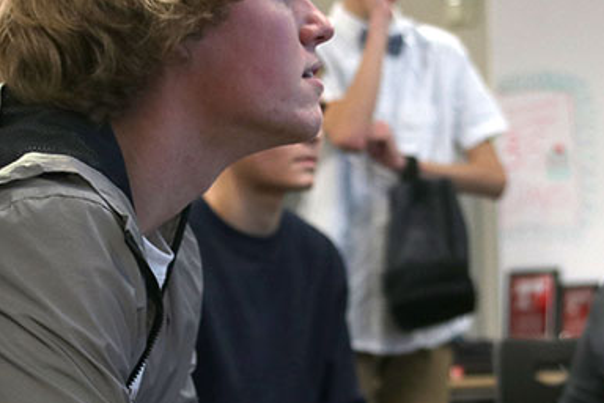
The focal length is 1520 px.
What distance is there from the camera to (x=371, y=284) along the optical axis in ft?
10.3

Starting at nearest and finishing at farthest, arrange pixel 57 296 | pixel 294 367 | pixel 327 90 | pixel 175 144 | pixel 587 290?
pixel 57 296
pixel 175 144
pixel 294 367
pixel 327 90
pixel 587 290

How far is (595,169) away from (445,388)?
2.51 meters

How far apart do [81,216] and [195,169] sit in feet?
0.77

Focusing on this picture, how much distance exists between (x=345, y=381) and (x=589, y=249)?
3374 millimetres

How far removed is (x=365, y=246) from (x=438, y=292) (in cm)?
27

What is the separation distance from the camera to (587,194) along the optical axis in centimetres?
548

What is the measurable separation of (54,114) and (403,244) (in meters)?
1.93

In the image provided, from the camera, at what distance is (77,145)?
3.96 ft

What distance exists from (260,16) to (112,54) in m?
0.14

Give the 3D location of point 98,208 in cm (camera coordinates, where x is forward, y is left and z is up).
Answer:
(114, 15, -1)

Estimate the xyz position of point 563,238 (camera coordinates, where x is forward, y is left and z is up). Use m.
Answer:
(5.51, -0.93, -0.13)

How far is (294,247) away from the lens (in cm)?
224

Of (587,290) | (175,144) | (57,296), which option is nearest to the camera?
(57,296)

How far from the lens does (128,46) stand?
1272 mm

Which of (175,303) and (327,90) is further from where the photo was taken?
(327,90)

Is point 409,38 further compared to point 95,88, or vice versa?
point 409,38

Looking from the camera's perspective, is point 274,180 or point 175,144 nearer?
point 175,144

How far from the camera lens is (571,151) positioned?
18.0 ft

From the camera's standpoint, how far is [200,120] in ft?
4.38

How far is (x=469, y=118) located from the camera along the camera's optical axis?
3.60m

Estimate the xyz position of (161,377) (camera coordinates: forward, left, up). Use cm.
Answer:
(141, 13, -16)

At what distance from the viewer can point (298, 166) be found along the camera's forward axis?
2214 millimetres
